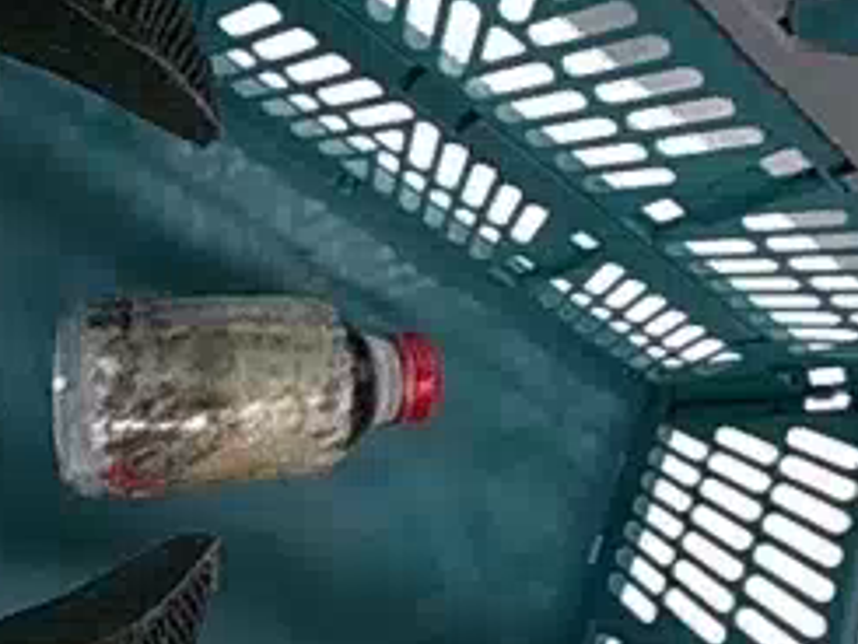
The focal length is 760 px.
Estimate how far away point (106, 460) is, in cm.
22.4
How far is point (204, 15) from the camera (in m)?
0.268
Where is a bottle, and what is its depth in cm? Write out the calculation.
Location: (243, 397)
Edge pixels: (243, 297), (251, 479)
Apparent size = √((251 - 243)² + (479 - 297)²) = 182 px
Actual size ≈ 6.1 cm
Depth = focal length × actual size / apparent size = 760 × 6.1 / 182 = 25.5 cm
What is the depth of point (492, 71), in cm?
23.8
